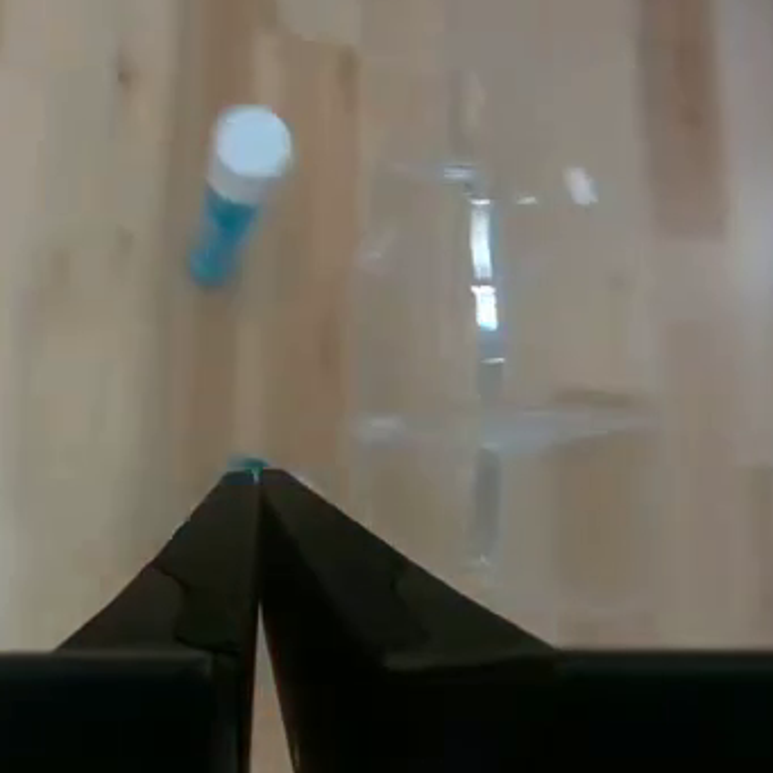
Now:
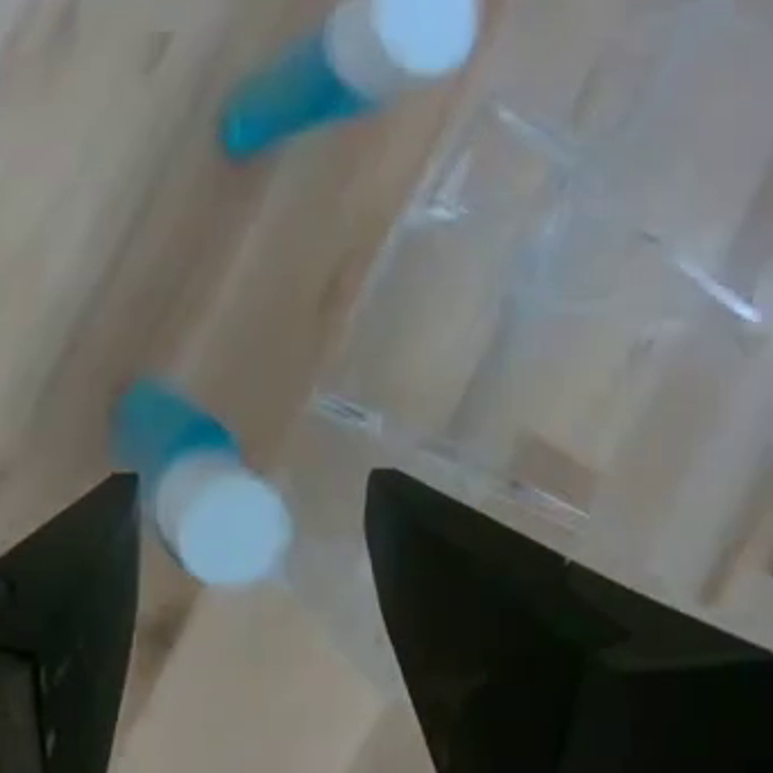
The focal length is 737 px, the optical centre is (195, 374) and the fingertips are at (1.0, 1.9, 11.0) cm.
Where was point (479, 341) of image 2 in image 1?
[470, 332]
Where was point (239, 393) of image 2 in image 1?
[292, 441]
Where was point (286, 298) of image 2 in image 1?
[292, 360]
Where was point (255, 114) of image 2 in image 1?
[205, 249]
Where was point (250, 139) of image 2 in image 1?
[209, 265]
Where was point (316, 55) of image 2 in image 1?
[212, 193]
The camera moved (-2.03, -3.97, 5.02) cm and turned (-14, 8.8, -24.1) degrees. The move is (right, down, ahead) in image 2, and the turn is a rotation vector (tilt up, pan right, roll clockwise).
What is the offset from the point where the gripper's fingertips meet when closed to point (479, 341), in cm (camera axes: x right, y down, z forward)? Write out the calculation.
Same point in image 1: (470, 332)
Lens distortion: small
Without the rotation = (470, 332) rotated by (14, -8.8, 24.1) degrees = (385, 250)
Disparity in x = 385 - 479 = -94 px
Pixels from centre = 385 - 195 = 190 px
Depth = (focal length * move right - pixels from centre * move ahead) / disparity = (737 * (-2.03) - 190 * 5.02) / (-94) = (-1496.11 - 953.8) / (-94) = -2449.91 / (-94) = 26.1 cm
Right of the camera = (x - centre x) * depth / focal length = (479 - 195) * 26.1 / 737 = 10.1 cm
Down from the camera = (y - centre y) * depth / focal length = (341 - 374) * 26.1 / 737 = -1.2 cm
From the fingertips = (right, down, depth) - fingertips = (10.1, -1.2, 26.1) - (1.0, 1.9, 11.0) = (9.1, -3.1, 15.1) cm
Would closing now pinch that exact spot? no
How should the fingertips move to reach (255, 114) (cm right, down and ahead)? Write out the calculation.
Same point in image 1: (205, 249)
Lens distortion: small
Without the rotation = (205, 249) rotated by (14, -8.8, 24.1) degrees = (185, 48)
Disparity in x = 185 - 255 = -70 px
Pixels from centre = 185 - 195 = -10 px
Depth = (focal length * move right - pixels from centre * move ahead) / disparity = (737 * (-2.03) - (-10) * 5.02) / (-70) = (-1496.11 - (-50.2)) / (-70) = -1445.91 / (-70) = 20.7 cm
Right of the camera = (x - centre x) * depth / focal length = (255 - 195) * 20.7 / 737 = 1.7 cm
Down from the camera = (y - centre y) * depth / focal length = (114 - 374) * 20.7 / 737 = -7.3 cm
From the fingertips = (right, down, depth) - fingertips = (1.7, -7.3, 20.7) - (1.0, 1.9, 11.0) = (0.7, -9.2, 9.7) cm
Would closing now pinch that exact spot? no
